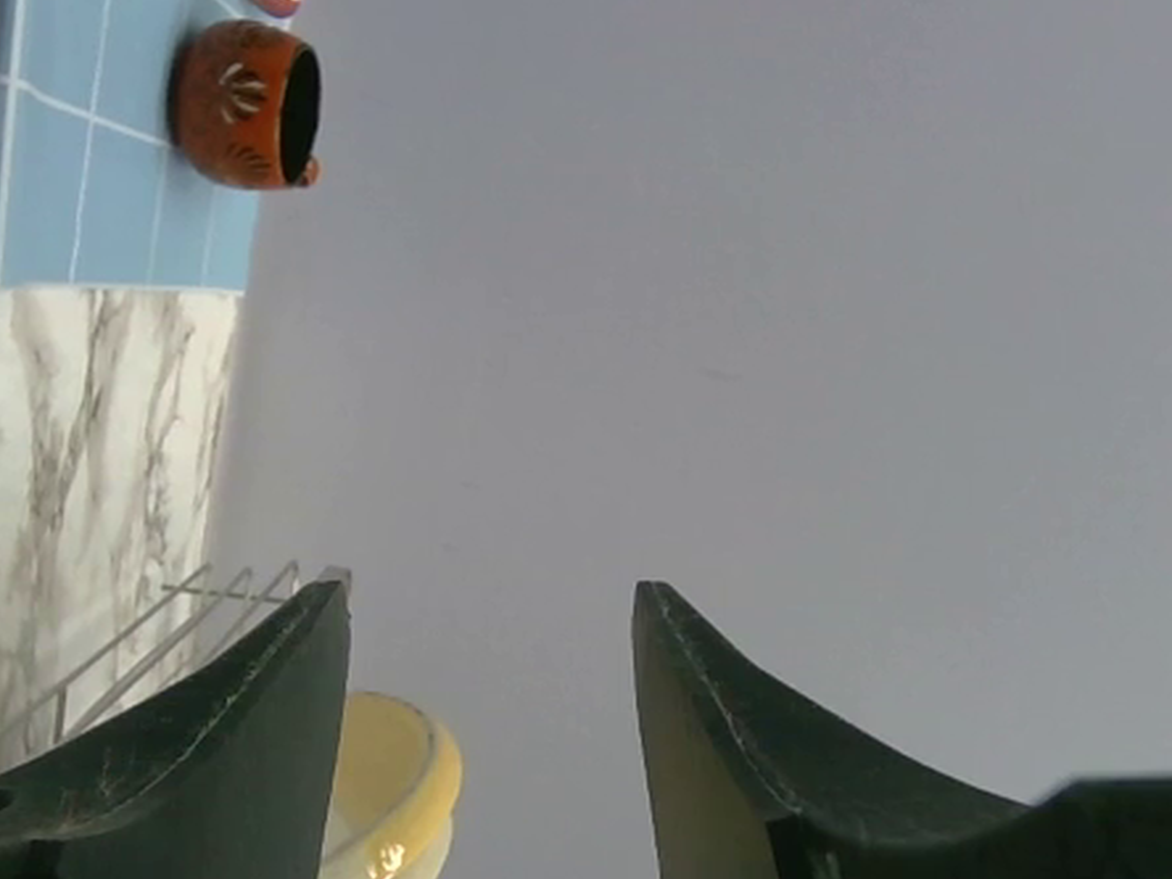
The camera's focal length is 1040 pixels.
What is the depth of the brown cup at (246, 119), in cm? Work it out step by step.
Actual size ≈ 7.8 cm
Edges: (246, 22), (246, 186)
Apparent size = 186 − 22 = 164 px
Distance = focal length × actual size / apparent size = 1040 × 7.8 / 164 = 49.5 cm
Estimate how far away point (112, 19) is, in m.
0.433
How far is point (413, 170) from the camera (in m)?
0.687
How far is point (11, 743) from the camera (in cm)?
47.7
